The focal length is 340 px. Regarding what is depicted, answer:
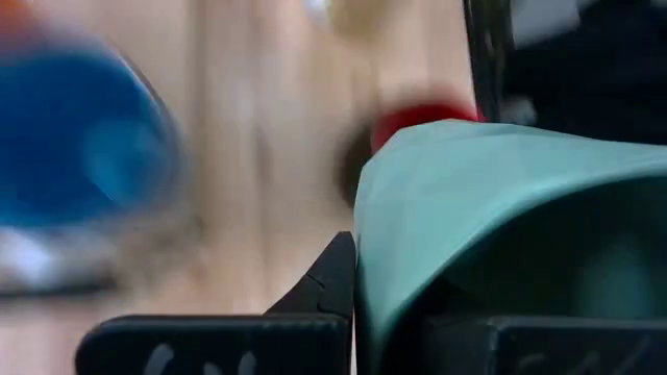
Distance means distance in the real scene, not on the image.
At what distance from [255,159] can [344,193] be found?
0.276ft

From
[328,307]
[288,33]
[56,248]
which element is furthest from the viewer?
[288,33]

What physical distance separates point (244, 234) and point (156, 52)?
154 mm

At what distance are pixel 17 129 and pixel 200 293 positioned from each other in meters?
0.167

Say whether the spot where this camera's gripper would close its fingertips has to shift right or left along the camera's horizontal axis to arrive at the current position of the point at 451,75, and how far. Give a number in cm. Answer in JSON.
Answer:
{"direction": "right", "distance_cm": 10.8}

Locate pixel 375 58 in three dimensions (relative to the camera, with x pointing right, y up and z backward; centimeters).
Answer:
(3.9, 12.8, -32.8)

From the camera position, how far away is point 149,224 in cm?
25.1

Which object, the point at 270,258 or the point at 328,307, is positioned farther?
the point at 270,258

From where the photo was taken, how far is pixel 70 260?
0.256 m

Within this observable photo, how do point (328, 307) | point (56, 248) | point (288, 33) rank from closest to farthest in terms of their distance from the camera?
point (328, 307) → point (56, 248) → point (288, 33)

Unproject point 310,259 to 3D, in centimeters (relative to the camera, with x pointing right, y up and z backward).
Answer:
(-2.3, -6.1, -29.8)

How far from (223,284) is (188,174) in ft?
0.316

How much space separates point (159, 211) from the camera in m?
0.254

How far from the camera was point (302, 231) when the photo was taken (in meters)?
0.298

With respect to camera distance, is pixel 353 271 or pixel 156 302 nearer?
pixel 353 271

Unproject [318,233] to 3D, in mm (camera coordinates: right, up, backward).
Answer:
(-16, -38, -301)

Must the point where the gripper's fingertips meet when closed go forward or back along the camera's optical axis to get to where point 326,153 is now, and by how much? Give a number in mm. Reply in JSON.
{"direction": "forward", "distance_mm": 199}

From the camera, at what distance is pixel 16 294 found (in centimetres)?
24.7

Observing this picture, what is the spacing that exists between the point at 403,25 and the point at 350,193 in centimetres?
17.9

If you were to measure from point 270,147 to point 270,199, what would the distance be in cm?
4.6

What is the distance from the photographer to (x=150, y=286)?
267 mm

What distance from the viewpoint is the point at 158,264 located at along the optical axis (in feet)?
0.886

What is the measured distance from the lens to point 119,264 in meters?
0.264

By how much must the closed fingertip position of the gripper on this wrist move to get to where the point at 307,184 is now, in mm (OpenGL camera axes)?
(-35, 24, -193)

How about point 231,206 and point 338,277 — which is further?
point 231,206

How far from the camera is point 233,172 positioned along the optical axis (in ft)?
0.948

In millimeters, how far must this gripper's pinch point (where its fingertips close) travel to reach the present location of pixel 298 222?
193
